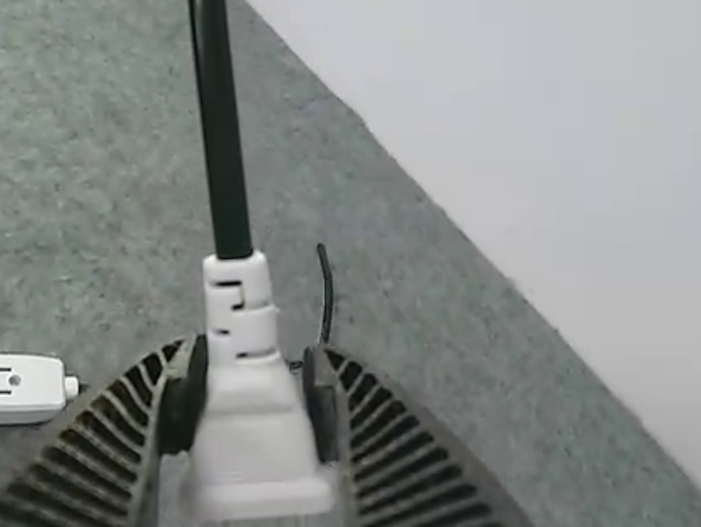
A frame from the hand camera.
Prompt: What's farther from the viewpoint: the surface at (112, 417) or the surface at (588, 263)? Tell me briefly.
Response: Farther: the surface at (588, 263)

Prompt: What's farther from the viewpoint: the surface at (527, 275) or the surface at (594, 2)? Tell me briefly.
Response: Farther: the surface at (527, 275)

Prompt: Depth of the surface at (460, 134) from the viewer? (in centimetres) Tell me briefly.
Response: Estimated at 57.6 cm.

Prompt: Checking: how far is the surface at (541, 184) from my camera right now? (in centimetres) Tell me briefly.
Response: Around 55.1 cm.

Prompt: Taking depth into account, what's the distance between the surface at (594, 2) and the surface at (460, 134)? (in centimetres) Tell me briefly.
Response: Approximately 13.6 cm.

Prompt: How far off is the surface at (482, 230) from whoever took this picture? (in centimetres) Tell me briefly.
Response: Somewhere near 59.5 cm.

